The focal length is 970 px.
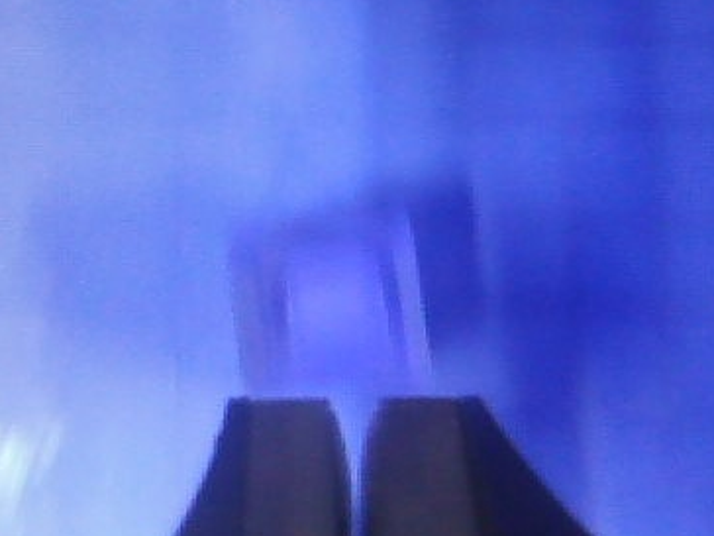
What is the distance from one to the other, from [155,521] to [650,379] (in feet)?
0.516

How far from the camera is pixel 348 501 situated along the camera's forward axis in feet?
0.298

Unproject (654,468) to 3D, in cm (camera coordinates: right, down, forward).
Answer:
(8.9, 6.0, 29.8)

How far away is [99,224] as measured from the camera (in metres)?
0.295

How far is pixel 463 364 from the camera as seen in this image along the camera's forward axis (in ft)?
1.007

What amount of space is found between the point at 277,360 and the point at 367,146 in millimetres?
102

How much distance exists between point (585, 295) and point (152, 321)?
0.137 metres

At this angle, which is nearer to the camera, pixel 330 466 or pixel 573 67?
pixel 330 466

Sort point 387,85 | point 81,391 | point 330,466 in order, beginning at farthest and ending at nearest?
point 387,85, point 81,391, point 330,466

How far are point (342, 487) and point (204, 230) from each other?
21.4 cm

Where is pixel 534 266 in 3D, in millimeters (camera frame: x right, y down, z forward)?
(57, -1, 313)

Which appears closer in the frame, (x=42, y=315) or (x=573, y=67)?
(x=42, y=315)

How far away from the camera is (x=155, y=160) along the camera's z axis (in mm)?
299

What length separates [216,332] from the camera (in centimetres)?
29.6

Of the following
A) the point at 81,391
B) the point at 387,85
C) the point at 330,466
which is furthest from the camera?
the point at 387,85

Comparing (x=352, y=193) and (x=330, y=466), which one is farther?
(x=352, y=193)

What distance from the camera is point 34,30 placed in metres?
0.298

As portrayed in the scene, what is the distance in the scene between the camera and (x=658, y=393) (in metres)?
0.309

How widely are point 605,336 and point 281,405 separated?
226 millimetres

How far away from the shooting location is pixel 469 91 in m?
0.317

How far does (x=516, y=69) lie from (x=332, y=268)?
12.8 cm

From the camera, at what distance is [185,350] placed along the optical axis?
294 millimetres

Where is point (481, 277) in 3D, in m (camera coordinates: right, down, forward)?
(0.040, 0.003, 0.310)
